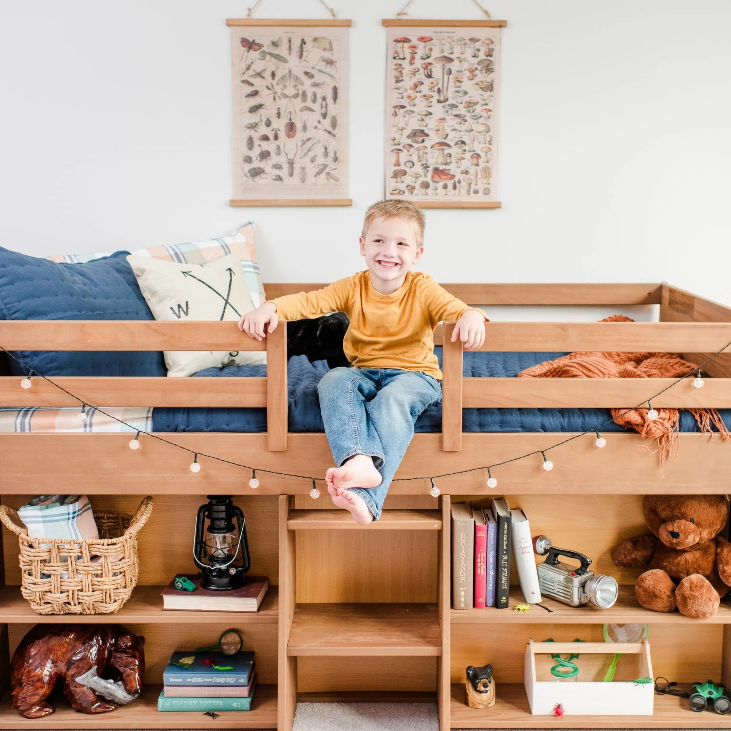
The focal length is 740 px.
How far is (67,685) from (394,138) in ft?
6.05

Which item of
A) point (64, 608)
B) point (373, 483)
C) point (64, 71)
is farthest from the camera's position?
point (64, 71)

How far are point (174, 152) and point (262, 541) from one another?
1322mm

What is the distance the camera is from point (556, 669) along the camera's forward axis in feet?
6.05

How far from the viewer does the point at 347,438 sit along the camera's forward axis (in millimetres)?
1494

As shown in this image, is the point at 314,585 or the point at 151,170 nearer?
the point at 314,585

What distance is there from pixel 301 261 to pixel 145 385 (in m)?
1.04

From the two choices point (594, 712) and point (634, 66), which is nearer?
point (594, 712)

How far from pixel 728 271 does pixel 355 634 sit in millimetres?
1759

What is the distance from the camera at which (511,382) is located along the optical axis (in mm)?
1608

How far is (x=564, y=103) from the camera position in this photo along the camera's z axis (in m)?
2.42

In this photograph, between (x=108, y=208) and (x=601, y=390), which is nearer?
(x=601, y=390)

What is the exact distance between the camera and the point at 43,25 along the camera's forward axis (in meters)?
2.35

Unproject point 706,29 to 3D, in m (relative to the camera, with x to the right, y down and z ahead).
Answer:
(1.10, -1.09, 2.39)

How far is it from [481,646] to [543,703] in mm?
207

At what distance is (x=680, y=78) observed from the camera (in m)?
2.41

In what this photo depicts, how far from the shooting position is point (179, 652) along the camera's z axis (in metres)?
1.91

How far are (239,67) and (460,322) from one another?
137cm

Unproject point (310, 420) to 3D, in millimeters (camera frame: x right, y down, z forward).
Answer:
(-124, 123, 1660)

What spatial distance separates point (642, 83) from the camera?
7.91ft

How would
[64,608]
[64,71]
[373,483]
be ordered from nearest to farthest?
[373,483], [64,608], [64,71]

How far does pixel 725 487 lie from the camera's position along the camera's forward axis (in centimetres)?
167

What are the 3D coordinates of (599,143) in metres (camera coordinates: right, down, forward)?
(0.78, -0.74, 2.45)
